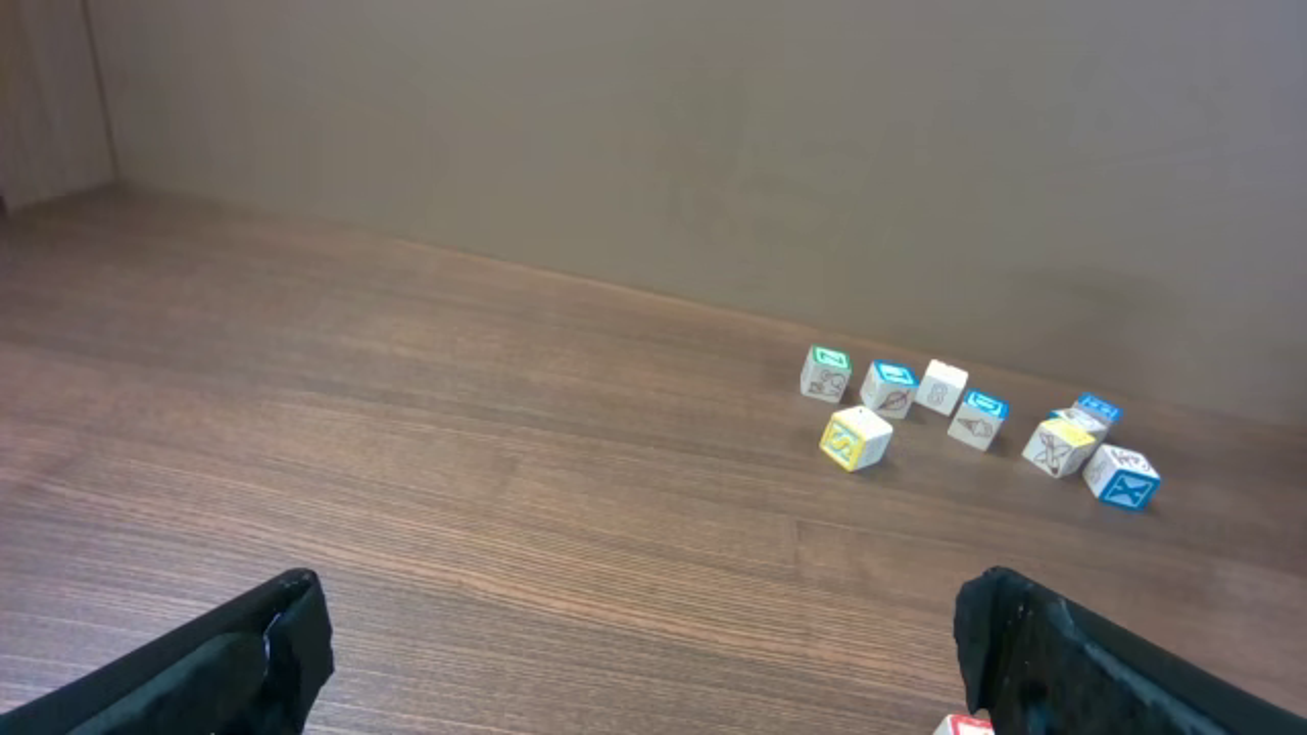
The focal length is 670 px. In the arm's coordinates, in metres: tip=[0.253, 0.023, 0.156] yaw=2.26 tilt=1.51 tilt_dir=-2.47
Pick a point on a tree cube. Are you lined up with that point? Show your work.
Tree cube: at (854, 439)
Spot straight below the gripper: below the image
Offset right in the image ≈ 0.160 m
Offset up in the image ≈ 0.284 m
Image right, in the arm's axes = (cos(yaw), sin(yaw)) = (cos(2.26), sin(2.26)) = (-0.636, 0.772)
Image up, in the arm's axes = (-sin(yaw), cos(yaw)) = (-0.772, -0.636)
Move = offset right * image right + offset up * image up = 0.160 * (-0.636, 0.772) + 0.284 * (-0.772, -0.636) = (-0.321, -0.057) m
Target = tip + move = (0.253, 0.023) + (-0.321, -0.057) = (-0.068, -0.034) m
Length of the move = sqrt((-0.321)^2 + (-0.057)^2) = 0.326 m
Lined up (within 0.02 m)? 0.326 >= 0.02, so no
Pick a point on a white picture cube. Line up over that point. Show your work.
White picture cube: at (828, 366)
Spot straight below the gripper: below the image
Offset right in the image ≈ 0.159 m
Offset up in the image ≈ 0.368 m
Image right, in the arm's axes = (cos(yaw), sin(yaw)) = (cos(2.26), sin(2.26)) = (-0.636, 0.772)
Image up, in the arm's axes = (-sin(yaw), cos(yaw)) = (-0.772, -0.636)
Move = offset right * image right + offset up * image up = 0.159 * (-0.636, 0.772) + 0.368 * (-0.772, -0.636) = (-0.385, -0.111) m
Target = tip + move = (0.253, 0.023) + (-0.385, -0.111) = (-0.132, -0.088) m
Length of the move = sqrt((-0.385)^2 + (-0.111)^2) = 0.401 m
Lined up to begin with (within 0.02 m)? 0.401 >= 0.02, so no
